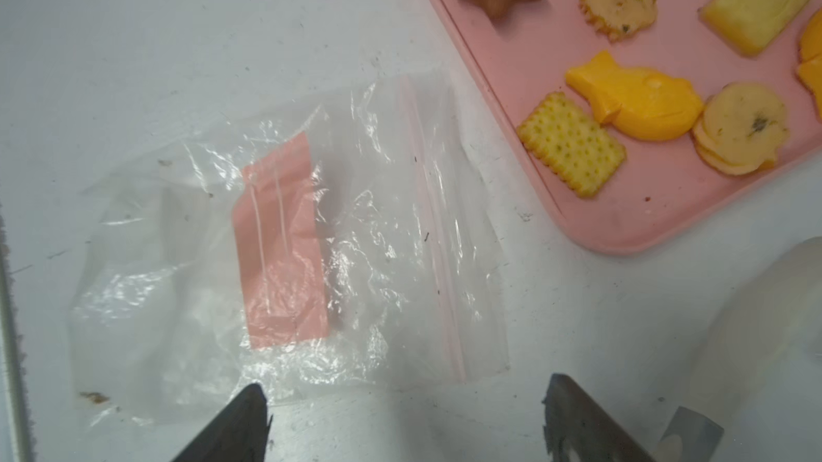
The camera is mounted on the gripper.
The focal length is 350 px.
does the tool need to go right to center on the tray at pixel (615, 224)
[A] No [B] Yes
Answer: [B]
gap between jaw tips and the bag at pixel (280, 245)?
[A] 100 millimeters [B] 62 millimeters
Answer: [A]
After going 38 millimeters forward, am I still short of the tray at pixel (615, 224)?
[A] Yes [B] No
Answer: [A]
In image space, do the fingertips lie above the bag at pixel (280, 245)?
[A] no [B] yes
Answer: [A]
